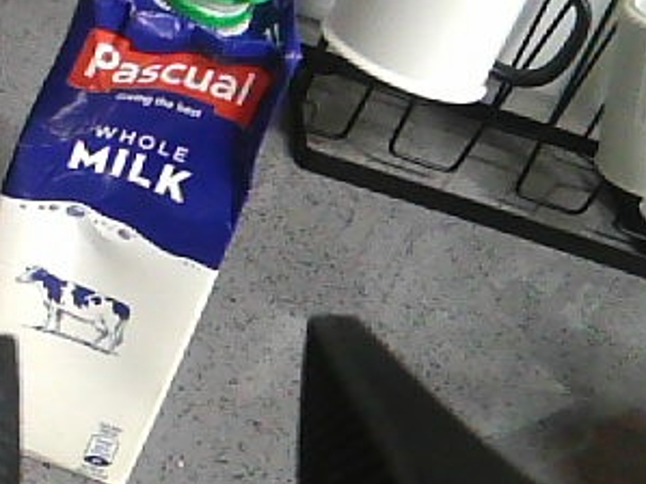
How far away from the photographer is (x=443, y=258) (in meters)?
0.593

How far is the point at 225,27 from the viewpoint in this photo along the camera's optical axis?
0.950 feet

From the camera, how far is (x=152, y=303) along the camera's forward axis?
1.103 ft

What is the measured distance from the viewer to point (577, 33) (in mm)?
570

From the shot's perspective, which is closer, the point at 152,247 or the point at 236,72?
the point at 236,72

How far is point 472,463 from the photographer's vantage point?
3.38 inches

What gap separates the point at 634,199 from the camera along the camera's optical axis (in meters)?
0.714

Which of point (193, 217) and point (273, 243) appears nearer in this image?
point (193, 217)

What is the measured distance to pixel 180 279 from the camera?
1.081 ft

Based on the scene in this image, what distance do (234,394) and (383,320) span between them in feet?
0.353

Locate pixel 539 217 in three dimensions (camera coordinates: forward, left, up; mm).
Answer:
(659, -128, 16)

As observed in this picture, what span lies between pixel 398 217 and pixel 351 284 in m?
0.080

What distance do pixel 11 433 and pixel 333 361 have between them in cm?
3.3

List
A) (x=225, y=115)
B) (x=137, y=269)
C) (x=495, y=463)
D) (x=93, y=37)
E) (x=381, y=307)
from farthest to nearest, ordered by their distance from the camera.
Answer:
(x=381, y=307) → (x=137, y=269) → (x=225, y=115) → (x=93, y=37) → (x=495, y=463)

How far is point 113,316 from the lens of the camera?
342mm

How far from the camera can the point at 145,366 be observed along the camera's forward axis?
0.352 meters

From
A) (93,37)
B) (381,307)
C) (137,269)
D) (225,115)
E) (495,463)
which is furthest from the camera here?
(381,307)

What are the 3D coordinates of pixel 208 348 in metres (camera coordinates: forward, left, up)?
(0.461, 0.049, -0.046)

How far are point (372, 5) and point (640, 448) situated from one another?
248 mm

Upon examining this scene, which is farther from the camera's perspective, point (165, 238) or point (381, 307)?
point (381, 307)

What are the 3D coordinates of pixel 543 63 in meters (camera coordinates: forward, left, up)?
(0.608, -0.123, 0.101)

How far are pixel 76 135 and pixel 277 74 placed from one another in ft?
0.205

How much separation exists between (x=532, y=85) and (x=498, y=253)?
101mm
